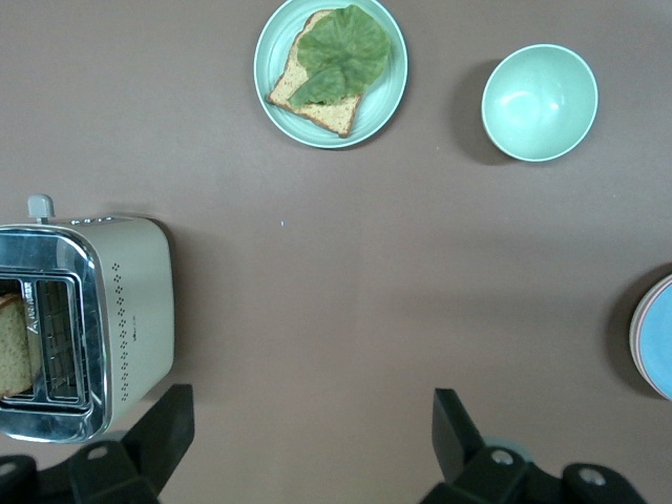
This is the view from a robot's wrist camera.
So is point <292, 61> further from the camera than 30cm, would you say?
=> Yes.
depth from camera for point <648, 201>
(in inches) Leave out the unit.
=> 21.2
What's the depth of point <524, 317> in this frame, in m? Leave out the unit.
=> 0.576
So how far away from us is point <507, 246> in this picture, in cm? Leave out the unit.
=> 56.2
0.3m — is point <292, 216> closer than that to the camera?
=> No.
